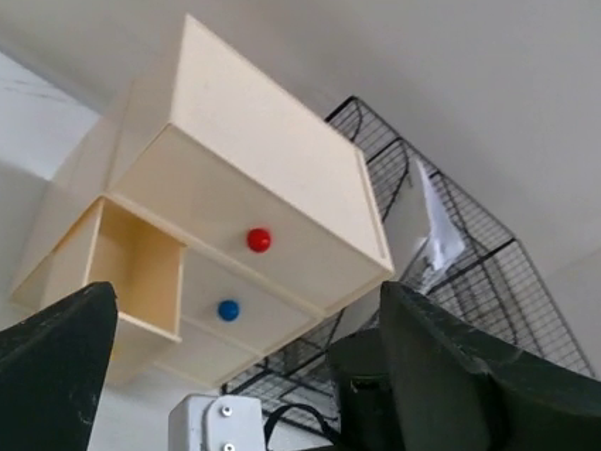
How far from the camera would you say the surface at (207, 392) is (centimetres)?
56.5 centimetres
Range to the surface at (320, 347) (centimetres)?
67.3 centimetres
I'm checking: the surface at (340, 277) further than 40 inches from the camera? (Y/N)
N
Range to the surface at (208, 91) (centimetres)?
41.2 centimetres
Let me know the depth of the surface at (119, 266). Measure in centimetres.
44.8 centimetres
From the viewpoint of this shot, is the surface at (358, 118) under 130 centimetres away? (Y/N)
Y
